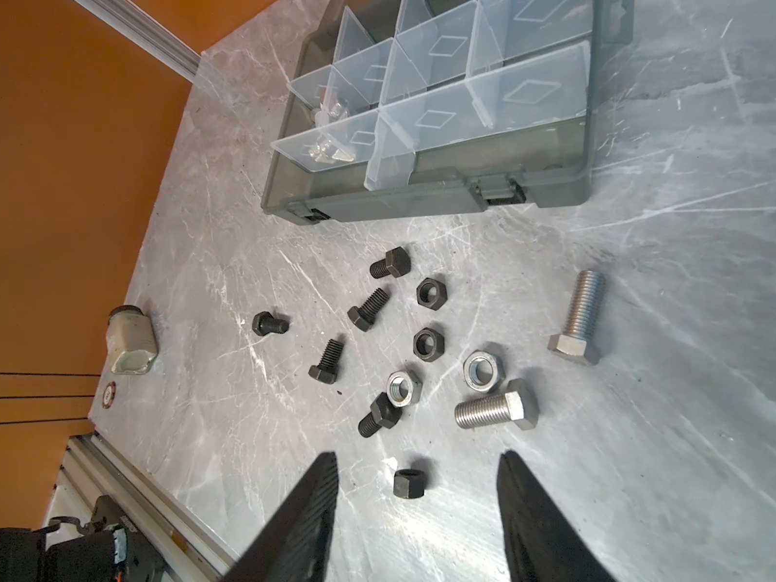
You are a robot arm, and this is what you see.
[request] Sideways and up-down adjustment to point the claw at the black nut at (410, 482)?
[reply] left by 0.2 cm, then down by 11.7 cm
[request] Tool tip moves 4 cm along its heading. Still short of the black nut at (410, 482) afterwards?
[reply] yes
